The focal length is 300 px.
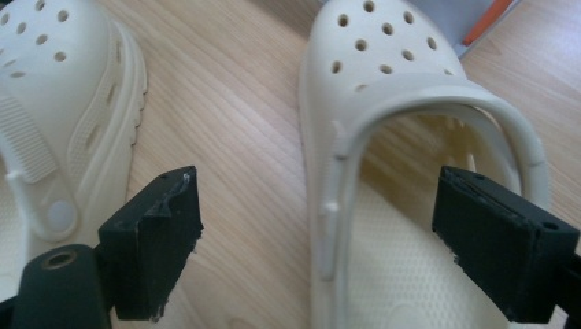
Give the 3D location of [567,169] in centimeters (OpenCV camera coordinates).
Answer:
(18.7, 0.3, 19.9)

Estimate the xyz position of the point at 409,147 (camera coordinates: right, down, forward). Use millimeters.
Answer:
(84, -12, 210)

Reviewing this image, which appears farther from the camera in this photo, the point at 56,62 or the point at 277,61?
the point at 277,61

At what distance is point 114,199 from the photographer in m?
0.198

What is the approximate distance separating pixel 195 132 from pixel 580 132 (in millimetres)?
277

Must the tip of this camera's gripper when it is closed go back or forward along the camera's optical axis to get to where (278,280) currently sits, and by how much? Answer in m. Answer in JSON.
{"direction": "forward", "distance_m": 0.073}

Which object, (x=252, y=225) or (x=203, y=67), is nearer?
(x=252, y=225)

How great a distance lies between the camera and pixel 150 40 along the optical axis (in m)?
0.267

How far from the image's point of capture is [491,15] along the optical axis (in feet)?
0.725

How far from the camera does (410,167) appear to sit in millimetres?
206

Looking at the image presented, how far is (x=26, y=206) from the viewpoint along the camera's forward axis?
0.139m

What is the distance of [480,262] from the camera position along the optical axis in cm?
7.8

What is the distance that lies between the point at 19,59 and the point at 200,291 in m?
0.176

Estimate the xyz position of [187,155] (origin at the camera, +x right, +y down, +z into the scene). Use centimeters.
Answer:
(-7.6, -0.6, 22.1)

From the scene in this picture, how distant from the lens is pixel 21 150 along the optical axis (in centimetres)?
13.9

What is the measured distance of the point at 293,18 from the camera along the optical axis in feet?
0.871

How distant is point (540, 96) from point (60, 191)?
0.321 m

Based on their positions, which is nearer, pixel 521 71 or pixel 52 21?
pixel 52 21

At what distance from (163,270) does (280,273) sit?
0.124 metres

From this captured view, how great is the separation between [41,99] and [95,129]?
0.033m

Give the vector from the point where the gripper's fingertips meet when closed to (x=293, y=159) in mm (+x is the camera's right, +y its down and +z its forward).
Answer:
(-6, -10, 102)

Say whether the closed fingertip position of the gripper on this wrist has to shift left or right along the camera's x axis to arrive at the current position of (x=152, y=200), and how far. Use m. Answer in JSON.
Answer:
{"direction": "left", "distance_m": 0.043}

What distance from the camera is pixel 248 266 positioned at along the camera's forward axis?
189 mm

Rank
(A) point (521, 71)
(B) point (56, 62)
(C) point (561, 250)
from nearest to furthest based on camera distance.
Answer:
(C) point (561, 250)
(B) point (56, 62)
(A) point (521, 71)

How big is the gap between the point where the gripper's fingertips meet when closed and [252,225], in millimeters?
99

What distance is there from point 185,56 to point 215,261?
17.4 centimetres

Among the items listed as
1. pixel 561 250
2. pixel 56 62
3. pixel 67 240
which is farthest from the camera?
pixel 56 62
